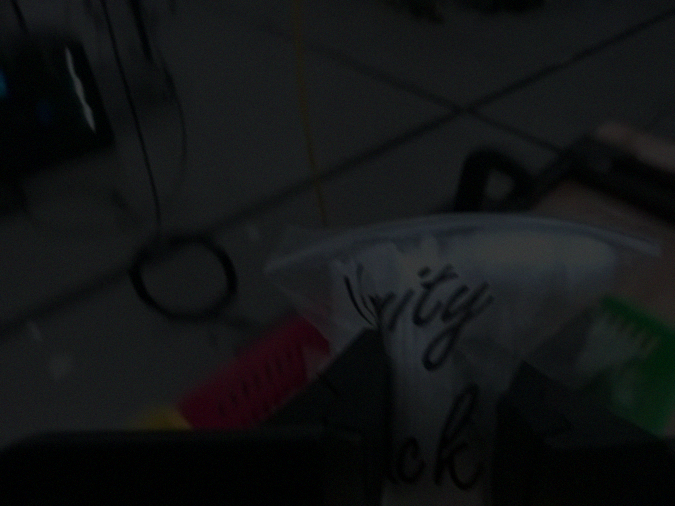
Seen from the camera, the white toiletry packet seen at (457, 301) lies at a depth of 9.0 cm.
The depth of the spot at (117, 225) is 173.4 cm.
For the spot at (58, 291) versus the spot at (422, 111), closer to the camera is the spot at (58, 291).
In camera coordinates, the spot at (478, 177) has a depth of 43.6 cm.
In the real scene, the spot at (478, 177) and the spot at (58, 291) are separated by 147.1 cm, point to point.
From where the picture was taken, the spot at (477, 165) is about 43.5 cm away.
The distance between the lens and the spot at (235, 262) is 158.1 cm.
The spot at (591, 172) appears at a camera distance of 42.5 cm.
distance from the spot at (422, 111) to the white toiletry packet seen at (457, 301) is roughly 252.8 cm
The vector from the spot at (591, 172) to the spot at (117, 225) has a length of 167.6 cm.
